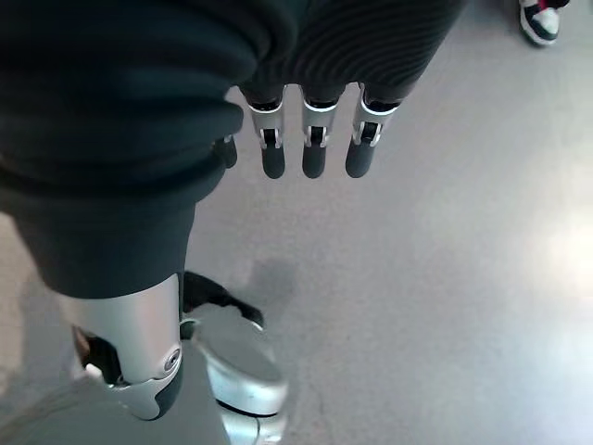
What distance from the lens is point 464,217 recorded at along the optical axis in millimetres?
667

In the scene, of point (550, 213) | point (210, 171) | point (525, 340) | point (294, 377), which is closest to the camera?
point (210, 171)

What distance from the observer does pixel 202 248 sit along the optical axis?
0.587 m

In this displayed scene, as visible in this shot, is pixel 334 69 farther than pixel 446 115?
No

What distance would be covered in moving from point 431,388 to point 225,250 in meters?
0.506

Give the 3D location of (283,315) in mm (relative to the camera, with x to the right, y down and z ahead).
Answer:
(3, 158, 586)

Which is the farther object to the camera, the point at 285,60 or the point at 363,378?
the point at 363,378

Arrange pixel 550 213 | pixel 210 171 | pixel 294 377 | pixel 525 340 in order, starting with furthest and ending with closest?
pixel 550 213 > pixel 525 340 > pixel 294 377 > pixel 210 171

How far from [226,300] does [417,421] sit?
452mm

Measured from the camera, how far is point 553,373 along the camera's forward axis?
0.639 meters

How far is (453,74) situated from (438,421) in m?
0.792

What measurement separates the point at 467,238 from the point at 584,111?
520 mm

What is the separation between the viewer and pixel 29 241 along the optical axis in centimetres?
6.5

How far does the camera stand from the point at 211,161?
0.234ft

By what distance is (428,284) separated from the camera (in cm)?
63.2

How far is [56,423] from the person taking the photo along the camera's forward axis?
15.0cm

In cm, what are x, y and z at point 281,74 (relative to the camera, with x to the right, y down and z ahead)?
(0.0, -5.0, 8.9)

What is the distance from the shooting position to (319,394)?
1.874 feet

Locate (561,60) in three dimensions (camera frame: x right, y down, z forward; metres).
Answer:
(0.755, -0.479, 0.773)

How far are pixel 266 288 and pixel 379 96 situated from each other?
0.508m

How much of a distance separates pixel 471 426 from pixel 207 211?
699 millimetres

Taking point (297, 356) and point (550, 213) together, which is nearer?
point (297, 356)

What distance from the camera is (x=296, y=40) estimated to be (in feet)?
0.226
